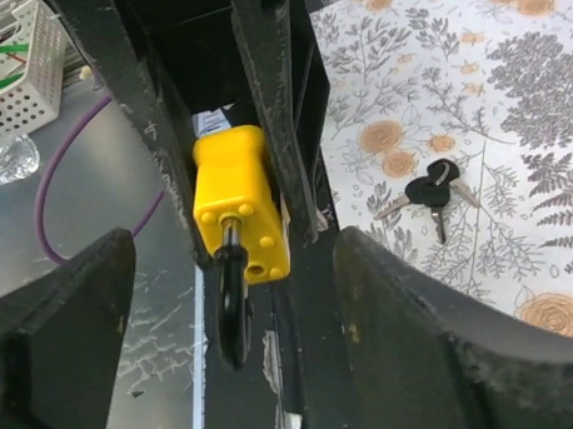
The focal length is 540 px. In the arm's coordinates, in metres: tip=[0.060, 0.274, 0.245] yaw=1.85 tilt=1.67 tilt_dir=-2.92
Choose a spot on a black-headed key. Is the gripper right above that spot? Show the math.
Black-headed key: at (432, 195)
Where the gripper would land: (252, 260)
Gap right in the image ≈ 0.054 m
Gap up in the image ≈ 0.191 m
Image right, in the arm's axes = (cos(yaw), sin(yaw)) = (cos(1.85), sin(1.85)) = (-0.276, 0.961)
Image up, in the arm's axes = (-sin(yaw), cos(yaw)) = (-0.961, -0.276)
Move = gap right × image right + gap up × image up = 0.054 × (-0.276, 0.961) + 0.191 × (-0.961, -0.276) = (-0.198, -0.001) m
New position = tip + move = (0.060, 0.274) + (-0.198, -0.001) = (-0.138, 0.273) m
Length of the move = √((-0.198)² + (-0.001)²) = 0.198 m
Lined up (within 0.02 m)? 0.198 ≥ 0.02, so no
